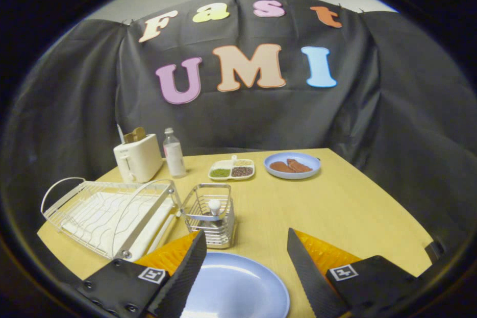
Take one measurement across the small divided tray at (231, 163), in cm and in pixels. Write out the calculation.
Physical span ≈ 16.6 cm
Edges: (210, 168), (254, 166)
Apparent span = sqrt((254 - 210)^2 + (168 - 166)^2) = 44 px
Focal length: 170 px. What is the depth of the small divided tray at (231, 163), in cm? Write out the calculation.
Depth = focal length * physical span / apparent span = 170 * 16.6 / 44 = 64.1 cm
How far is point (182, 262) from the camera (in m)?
0.085
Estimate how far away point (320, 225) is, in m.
0.322
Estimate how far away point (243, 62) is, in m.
0.712
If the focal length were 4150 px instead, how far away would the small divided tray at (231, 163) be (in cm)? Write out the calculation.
Depth = focal length * physical span / apparent span = 4150 * 16.6 / 44 = 1565.7 cm
